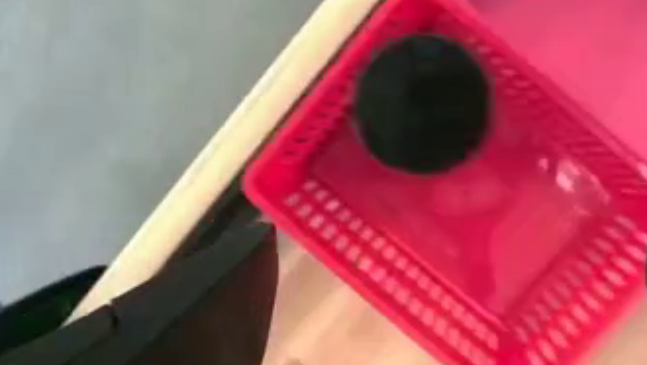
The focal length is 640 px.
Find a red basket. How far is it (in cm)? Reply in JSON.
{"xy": [491, 250], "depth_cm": 31.1}
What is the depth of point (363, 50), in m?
0.258
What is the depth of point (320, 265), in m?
0.318
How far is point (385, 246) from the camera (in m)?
0.304
